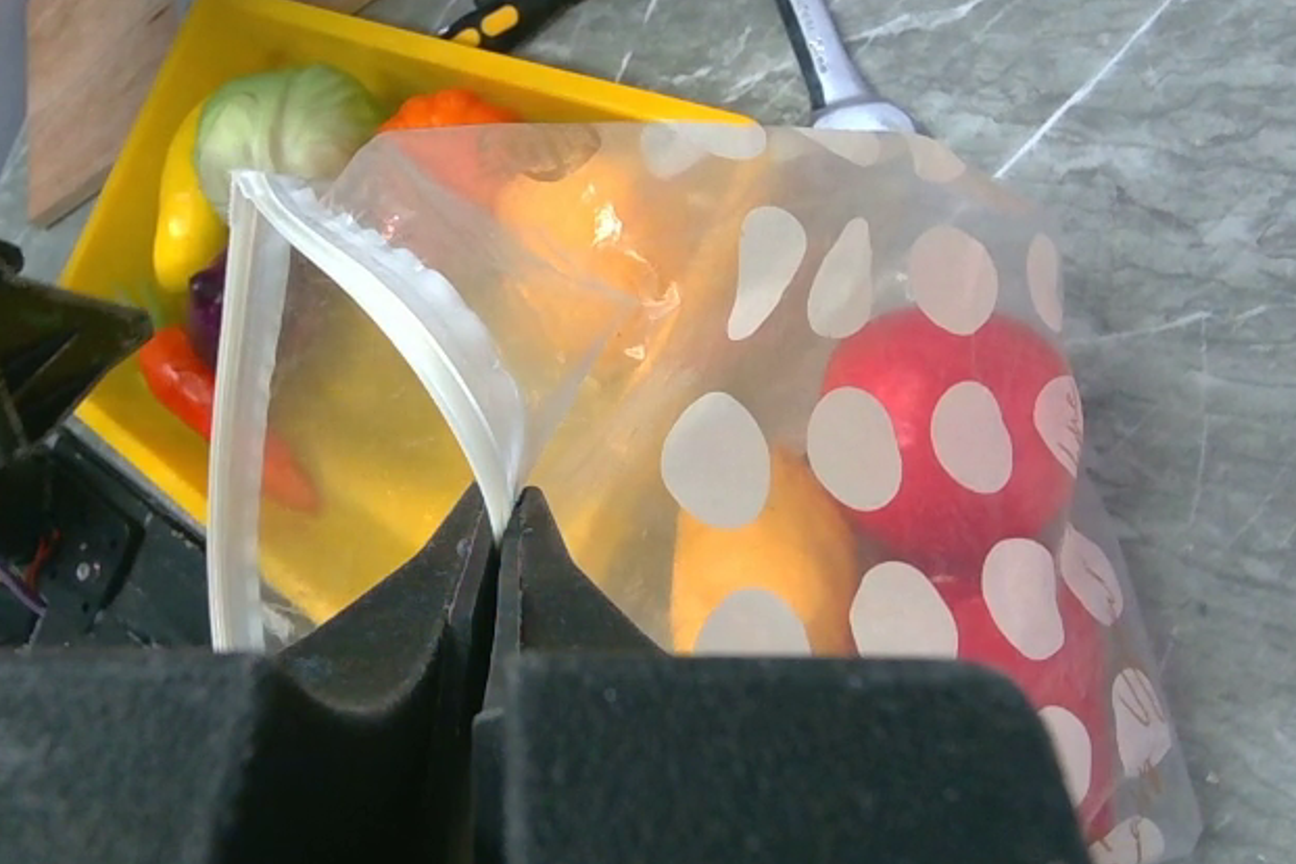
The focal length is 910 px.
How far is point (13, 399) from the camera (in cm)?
32.3
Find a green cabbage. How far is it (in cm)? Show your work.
Pixel: (286, 124)
Endpoints: (197, 149), (375, 105)
Apparent size = sqrt((375 - 197)^2 + (149 - 105)^2) = 183 px
Actual size ≈ 8.5 cm
Depth = focal length * actual size / apparent size = 910 * 8.5 / 183 = 42.3 cm
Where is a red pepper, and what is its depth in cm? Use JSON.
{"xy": [182, 380], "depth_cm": 48.2}
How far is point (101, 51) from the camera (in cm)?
64.6
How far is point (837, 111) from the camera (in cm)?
36.5
